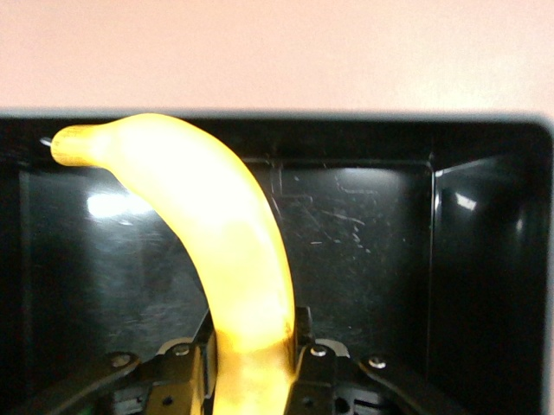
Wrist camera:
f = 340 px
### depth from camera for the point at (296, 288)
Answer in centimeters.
About 24.0cm.

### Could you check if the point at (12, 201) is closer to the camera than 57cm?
Yes.

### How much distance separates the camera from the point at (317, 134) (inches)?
About 6.8in.

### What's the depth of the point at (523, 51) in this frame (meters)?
About 0.236m.

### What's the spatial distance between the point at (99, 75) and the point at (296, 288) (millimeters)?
About 208mm.

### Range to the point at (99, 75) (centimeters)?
About 23.8cm.

